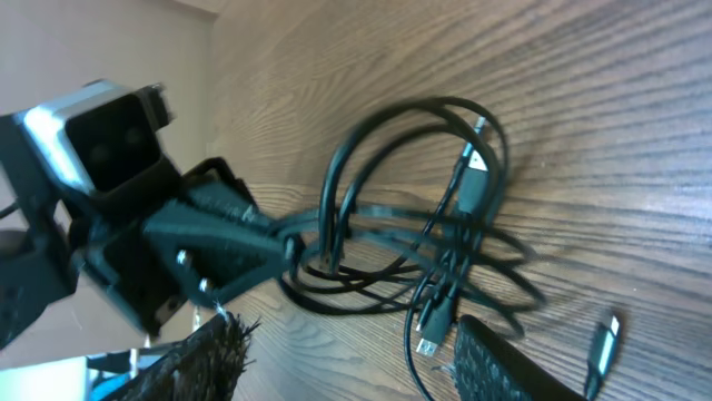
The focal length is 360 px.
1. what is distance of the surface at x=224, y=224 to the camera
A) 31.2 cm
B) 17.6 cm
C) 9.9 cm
B
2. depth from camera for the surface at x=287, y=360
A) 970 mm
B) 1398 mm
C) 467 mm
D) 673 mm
C
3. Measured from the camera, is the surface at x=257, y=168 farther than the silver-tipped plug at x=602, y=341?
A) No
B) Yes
B
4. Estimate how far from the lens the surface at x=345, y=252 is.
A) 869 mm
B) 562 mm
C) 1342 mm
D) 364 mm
D
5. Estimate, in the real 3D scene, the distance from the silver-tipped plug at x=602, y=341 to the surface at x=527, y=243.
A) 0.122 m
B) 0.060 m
B
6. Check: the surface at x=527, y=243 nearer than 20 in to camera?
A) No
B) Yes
B
